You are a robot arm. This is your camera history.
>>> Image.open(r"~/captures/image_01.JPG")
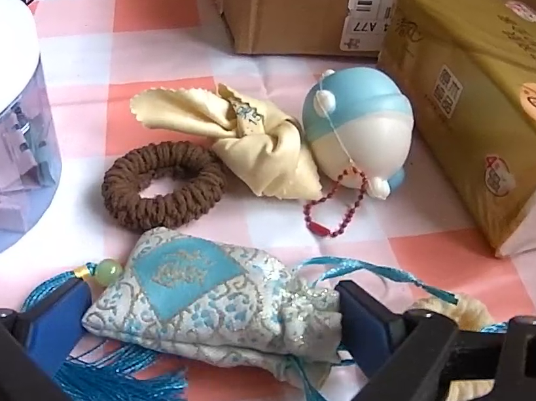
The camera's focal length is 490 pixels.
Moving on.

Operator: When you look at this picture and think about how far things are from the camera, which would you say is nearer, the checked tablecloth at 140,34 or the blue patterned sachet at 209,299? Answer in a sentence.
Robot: The blue patterned sachet is nearer the lens.
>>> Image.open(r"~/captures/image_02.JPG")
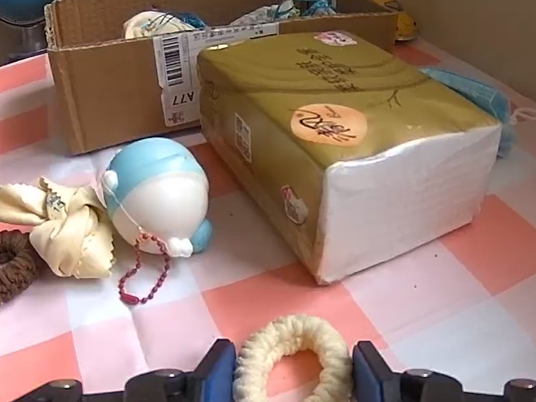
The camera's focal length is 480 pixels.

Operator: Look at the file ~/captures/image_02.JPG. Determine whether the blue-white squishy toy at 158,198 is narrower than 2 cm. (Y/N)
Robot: N
